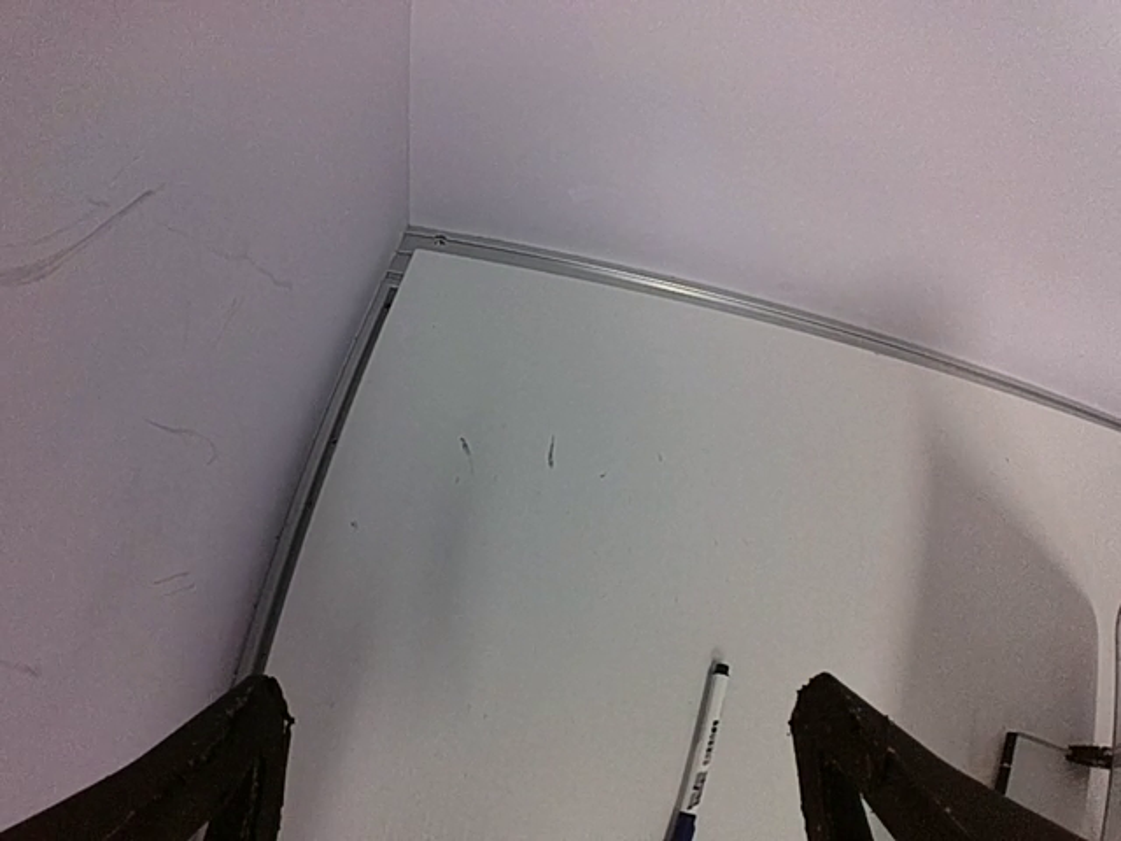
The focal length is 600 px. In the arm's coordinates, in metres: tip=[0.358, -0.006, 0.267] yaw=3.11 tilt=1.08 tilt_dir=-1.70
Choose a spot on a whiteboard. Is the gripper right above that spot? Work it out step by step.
Whiteboard: pixel (598, 486)
Going straight down, the gripper lands at: (471, 763)
Error right in the image: about 0.082 m
Error up in the image: about 0.194 m
Image right, in the arm's axes = (cos(yaw), sin(yaw)) = (cos(3.11), sin(3.11)) = (-1.000, 0.032)
Image up, in the arm's axes = (-sin(yaw), cos(yaw)) = (-0.032, -1.000)
Move = error right * image right + error up * image up = 0.082 * (-1.000, 0.032) + 0.194 * (-0.032, -1.000) = (-0.088, -0.191) m
Goal = tip + move = (0.358, -0.006) + (-0.088, -0.191) = (0.270, -0.197) m
Distance to move = sqrt((-0.088)^2 + (-0.191)^2) = 0.210 m
Lined up (within 0.02 m)? 0.210 >= 0.02, so no
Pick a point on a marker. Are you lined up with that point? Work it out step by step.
Marker: pixel (719, 678)
Going straight down, the gripper lands at: (471, 763)
Error right in the image: about 0.157 m
Error up in the image: about 0.052 m
Image right, in the arm's axes = (cos(yaw), sin(yaw)) = (cos(3.11), sin(3.11)) = (-1.000, 0.032)
Image up, in the arm's axes = (-sin(yaw), cos(yaw)) = (-0.032, -1.000)
Move = error right * image right + error up * image up = 0.157 * (-1.000, 0.032) + 0.052 * (-0.032, -1.000) = (-0.159, -0.047) m
Goal = tip + move = (0.358, -0.006) + (-0.159, -0.047) = (0.199, -0.053) m
Distance to move = sqrt((-0.159)^2 + (-0.047)^2) = 0.166 m
Lined up (within 0.02 m)? 0.166 >= 0.02, so no
